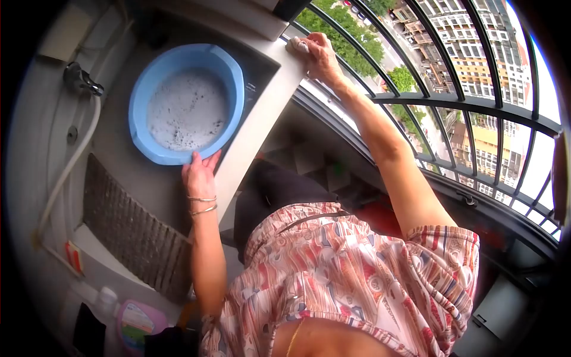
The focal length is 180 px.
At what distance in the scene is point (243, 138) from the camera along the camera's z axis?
1.185 feet

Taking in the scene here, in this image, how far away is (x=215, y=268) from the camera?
0.30 m

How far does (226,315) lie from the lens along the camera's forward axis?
0.17m

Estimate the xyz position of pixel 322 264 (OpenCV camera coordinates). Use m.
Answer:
(0.041, 0.097, 0.188)

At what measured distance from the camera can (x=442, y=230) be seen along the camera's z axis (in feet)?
0.45

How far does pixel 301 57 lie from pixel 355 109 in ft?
0.54

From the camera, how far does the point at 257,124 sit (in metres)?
0.36

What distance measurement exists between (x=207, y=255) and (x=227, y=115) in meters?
0.32

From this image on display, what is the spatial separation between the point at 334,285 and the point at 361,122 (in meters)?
0.28

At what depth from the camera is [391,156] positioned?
0.932 feet

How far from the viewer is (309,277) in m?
0.18

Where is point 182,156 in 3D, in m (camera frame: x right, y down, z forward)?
(-0.228, -0.048, 0.356)

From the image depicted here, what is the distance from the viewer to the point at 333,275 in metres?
0.17

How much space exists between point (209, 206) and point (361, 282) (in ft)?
0.95

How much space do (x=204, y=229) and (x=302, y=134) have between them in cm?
122.6

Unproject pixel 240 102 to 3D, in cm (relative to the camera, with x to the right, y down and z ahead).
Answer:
(-10.0, -16.4, 36.5)

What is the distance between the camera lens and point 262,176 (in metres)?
0.72

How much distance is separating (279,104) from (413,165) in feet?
0.94
